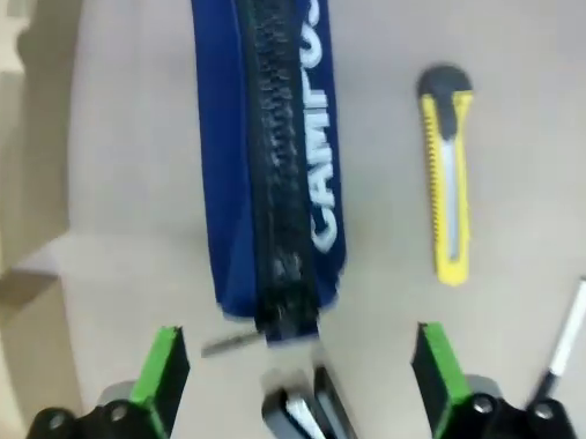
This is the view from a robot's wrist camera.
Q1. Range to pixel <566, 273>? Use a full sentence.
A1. Looking through the camera, pixel <566, 273> is about 28.8 cm away.

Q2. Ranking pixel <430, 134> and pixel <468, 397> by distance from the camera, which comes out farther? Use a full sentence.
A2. Between pixel <430, 134> and pixel <468, 397>, the greater distance from the camera belongs to pixel <430, 134>.

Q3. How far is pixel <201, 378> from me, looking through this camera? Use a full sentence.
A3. The camera is separated from pixel <201, 378> by 29.4 cm.

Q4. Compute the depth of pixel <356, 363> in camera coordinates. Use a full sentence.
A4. In camera coordinates, pixel <356, 363> has a depth of 29.6 cm.

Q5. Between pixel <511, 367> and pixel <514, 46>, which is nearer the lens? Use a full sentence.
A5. Weighing pixel <514, 46> against pixel <511, 367> for camera distance, the nearer is pixel <514, 46>.

